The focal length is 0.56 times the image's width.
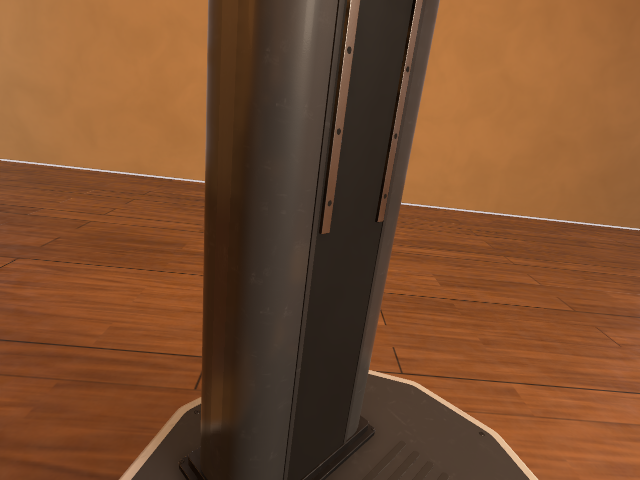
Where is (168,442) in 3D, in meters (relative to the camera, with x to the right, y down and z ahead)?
(-0.201, 0.269, 0.492)

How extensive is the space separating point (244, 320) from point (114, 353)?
0.907 meters

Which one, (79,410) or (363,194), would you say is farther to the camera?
(79,410)

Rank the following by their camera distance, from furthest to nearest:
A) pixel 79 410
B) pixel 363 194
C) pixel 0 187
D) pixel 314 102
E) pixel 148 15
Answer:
pixel 148 15
pixel 0 187
pixel 79 410
pixel 363 194
pixel 314 102

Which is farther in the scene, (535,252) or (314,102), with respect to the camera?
(535,252)

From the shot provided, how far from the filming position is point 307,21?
0.830ft

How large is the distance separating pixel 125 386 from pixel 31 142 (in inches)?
124.01

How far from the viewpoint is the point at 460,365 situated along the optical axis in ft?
3.828

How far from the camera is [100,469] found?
2.362 ft

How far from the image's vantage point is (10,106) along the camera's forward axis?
301.2 cm

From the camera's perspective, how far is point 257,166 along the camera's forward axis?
0.281 metres

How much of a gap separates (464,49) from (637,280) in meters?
2.037

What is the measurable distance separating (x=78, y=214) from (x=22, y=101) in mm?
1716

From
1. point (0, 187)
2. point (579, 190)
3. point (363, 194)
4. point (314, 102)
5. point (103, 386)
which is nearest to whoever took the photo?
point (314, 102)

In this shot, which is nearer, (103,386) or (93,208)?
(103,386)

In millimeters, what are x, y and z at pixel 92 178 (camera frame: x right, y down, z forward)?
(-1773, -479, 2883)

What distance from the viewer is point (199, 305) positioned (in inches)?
52.06

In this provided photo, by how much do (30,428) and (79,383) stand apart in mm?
141

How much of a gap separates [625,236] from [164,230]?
358.8cm

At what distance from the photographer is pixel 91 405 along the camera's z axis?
0.860m

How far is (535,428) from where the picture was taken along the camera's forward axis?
0.952 metres

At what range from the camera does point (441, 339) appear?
1.295m

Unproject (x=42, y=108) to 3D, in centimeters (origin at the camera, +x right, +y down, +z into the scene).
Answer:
(-226.6, -107.4, 302.1)
